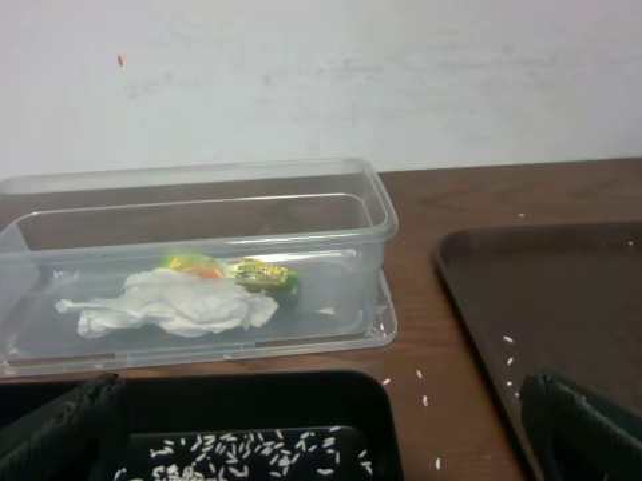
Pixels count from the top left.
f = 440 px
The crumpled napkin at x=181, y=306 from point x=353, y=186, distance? about 17.1 centimetres
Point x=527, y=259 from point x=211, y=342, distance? about 30.1 centimetres
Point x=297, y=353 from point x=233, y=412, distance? about 7.5 centimetres
